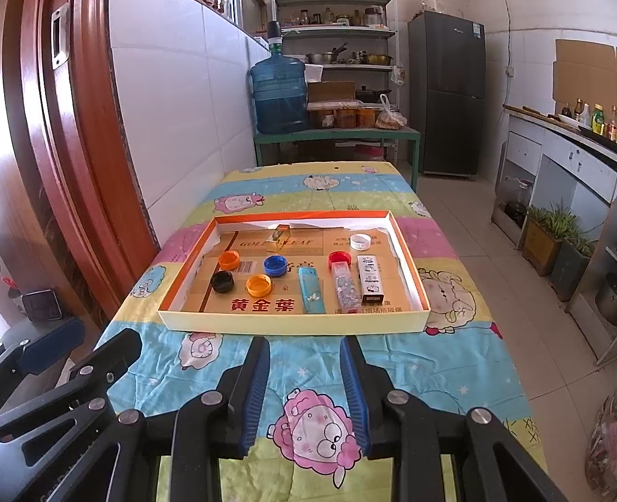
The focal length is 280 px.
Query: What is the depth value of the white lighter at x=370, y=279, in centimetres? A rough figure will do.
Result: ~34 centimetres.
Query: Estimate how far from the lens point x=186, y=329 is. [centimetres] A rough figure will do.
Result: ~29 centimetres.
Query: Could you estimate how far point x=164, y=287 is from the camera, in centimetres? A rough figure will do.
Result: ~37 centimetres.
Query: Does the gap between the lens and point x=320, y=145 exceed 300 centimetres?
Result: Nope.
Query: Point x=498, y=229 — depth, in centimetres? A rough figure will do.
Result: ~146 centimetres.
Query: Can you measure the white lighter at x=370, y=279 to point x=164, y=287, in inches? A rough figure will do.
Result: ~11 inches.
